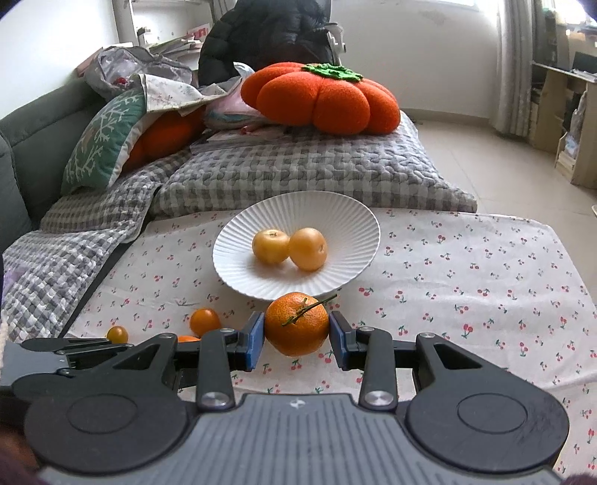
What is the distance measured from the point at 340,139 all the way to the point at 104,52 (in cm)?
105.1

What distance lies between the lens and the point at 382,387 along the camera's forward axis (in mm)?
61

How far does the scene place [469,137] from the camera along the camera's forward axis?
163.5cm

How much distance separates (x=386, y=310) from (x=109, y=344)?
28.0 centimetres

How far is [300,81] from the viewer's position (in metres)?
0.470

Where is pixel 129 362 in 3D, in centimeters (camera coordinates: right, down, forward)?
(-5.2, 3.4, 7.1)

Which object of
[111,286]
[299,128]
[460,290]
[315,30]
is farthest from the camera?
[315,30]

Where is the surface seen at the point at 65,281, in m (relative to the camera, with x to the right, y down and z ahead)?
(-0.392, 0.048, 0.349)

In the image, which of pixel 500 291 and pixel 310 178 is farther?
pixel 310 178

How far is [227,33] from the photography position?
959mm

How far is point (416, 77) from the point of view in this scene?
1767 millimetres

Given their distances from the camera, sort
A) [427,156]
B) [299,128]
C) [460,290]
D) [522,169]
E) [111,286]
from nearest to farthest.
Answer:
[460,290], [111,286], [427,156], [299,128], [522,169]

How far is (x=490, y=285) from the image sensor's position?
0.290m

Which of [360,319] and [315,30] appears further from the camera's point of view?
[315,30]

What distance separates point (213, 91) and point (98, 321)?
29.66 inches

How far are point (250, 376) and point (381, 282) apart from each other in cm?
18.7

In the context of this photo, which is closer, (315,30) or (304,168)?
(304,168)

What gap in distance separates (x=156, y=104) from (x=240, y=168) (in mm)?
331

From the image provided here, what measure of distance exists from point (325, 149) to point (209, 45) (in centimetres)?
100.1

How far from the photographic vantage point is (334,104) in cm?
46.6

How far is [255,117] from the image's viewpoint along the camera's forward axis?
2.041 feet

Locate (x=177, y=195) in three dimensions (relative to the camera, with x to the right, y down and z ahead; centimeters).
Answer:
(-22.9, -11.2, 49.5)

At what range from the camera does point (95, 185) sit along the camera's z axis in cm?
51.4
